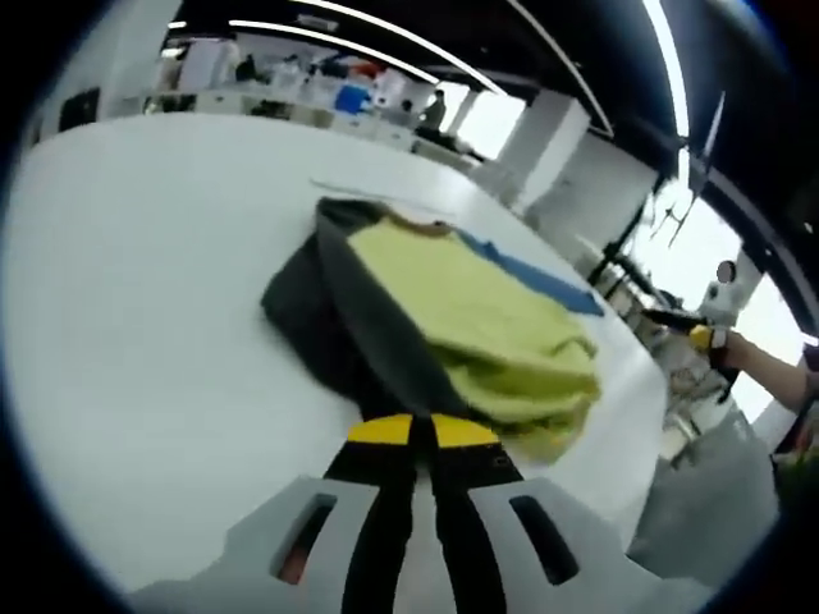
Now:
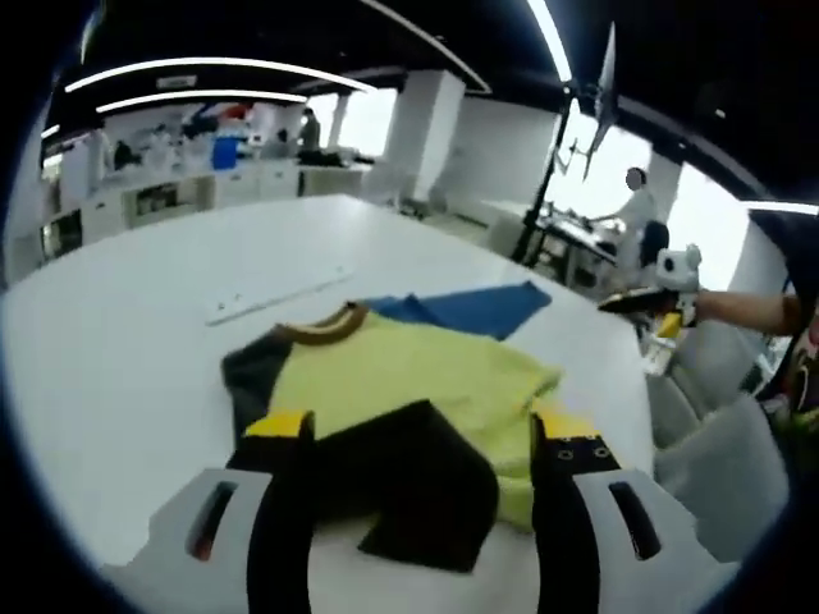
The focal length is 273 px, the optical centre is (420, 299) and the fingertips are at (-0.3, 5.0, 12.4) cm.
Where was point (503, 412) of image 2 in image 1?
[537, 340]
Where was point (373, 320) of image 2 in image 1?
[453, 238]
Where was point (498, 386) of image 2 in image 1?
[539, 324]
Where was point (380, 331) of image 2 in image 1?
[457, 247]
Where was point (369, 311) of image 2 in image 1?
[452, 231]
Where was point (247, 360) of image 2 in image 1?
[342, 207]
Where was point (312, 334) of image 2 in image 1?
[403, 219]
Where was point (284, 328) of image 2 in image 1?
[383, 204]
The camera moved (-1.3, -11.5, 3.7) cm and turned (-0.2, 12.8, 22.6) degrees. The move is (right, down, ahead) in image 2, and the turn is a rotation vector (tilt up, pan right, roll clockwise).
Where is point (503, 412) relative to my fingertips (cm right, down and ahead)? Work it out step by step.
In image 1: (537, 340)
Lens distortion: too large to triangulate
Estimated depth ~ 25.7 cm
Right of the camera ~ 8.7 cm
Down from the camera ~ 11.7 cm
From the fingertips = (right, down, depth) - fingertips = (8.7, 11.7, 25.7) - (-0.3, 5.0, 12.4) = (9.0, 6.7, 13.3) cm
Would the fingertips close on that exact spot? no
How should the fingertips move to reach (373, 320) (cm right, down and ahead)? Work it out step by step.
In image 1: (453, 238)
Lens distortion: small
Without the rotation = (453, 238) rotated by (0.2, -12.8, -22.6) degrees = (367, 240)
Parallax in y = 240 - 320 = -80 px
Pixels from centre = 240 - 299 = -59 px
Depth = (focal length * move down - pixels from centre * move ahead) / parallax = (273 * (-11.5) - (-59) * 3.7) / (-80) = (-3139.5 - (-218.3)) / (-80) = -2921.2 / (-80) = 36.5 cm
Right of the camera = (x - centre x) * depth / focal length = (373 - 420) * 36.5 / 273 = -6.3 cm
Down from the camera = (y - centre y) * depth / focal length = (320 - 299) * 36.5 / 273 = 2.8 cm
From the fingertips = (right, down, depth) - fingertips = (-6.3, 2.8, 36.5) - (-0.3, 5.0, 12.4) = (-6.0, -2.2, 24.1) cm
Would the fingertips close on that exact spot? no
